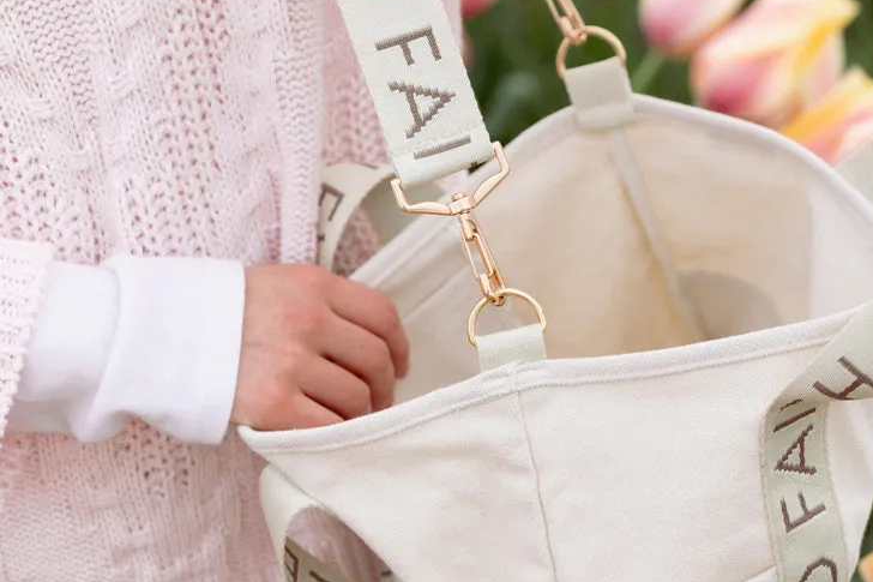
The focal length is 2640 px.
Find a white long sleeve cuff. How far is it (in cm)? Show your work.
Location: (136, 347)
Opposite edges: (17, 388), (241, 316)
Size in pixels = sqrt((241 - 17)**2 + (388 - 316)**2) = 235 px
Physical size ~ 9.1 cm
Distance from the camera = focal length * physical size / size in pixels = 2640 * 9.1 / 235 = 102.2 cm
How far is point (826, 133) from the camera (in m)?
1.336
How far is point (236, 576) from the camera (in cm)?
114.6
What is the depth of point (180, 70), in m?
1.052
